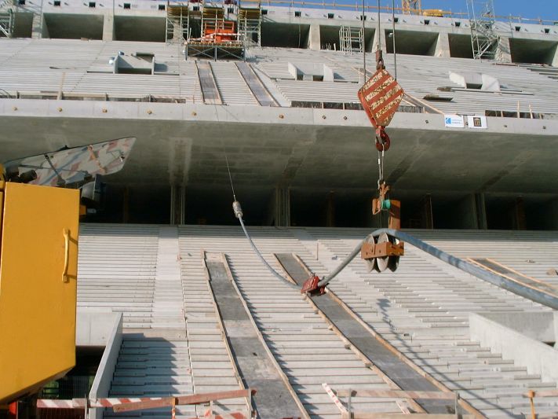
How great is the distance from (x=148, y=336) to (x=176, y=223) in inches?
441

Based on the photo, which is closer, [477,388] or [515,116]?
[477,388]

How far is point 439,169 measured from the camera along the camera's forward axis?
20.8 metres

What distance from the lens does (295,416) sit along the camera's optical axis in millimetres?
7439

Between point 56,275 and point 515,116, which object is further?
point 515,116

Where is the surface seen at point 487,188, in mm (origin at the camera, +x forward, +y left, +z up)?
(22888, -8961, 910)

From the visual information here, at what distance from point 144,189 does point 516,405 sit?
17.1 m

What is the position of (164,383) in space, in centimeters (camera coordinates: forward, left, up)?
(863, 186, -282)

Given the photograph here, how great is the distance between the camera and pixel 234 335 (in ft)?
33.9

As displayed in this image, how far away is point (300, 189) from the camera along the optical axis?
2235 centimetres

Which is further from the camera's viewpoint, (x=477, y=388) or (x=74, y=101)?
(x=74, y=101)

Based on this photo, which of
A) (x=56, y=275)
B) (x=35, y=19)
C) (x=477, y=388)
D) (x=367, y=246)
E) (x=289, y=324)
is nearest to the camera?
(x=56, y=275)

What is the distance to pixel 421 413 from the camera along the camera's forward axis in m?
7.37

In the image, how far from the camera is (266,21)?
33964 mm

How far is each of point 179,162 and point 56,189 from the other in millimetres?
15994

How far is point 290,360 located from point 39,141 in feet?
40.0

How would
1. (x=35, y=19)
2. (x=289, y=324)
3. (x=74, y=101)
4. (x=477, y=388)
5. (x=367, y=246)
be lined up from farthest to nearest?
(x=35, y=19), (x=74, y=101), (x=289, y=324), (x=477, y=388), (x=367, y=246)

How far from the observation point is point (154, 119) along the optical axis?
16.5 meters

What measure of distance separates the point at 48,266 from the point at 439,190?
21.5 m

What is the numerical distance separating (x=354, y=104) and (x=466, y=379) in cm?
1048

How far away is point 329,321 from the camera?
11.2m

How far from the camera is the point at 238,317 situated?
37.3 ft

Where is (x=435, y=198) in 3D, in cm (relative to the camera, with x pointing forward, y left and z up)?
(2408, -709, 50)
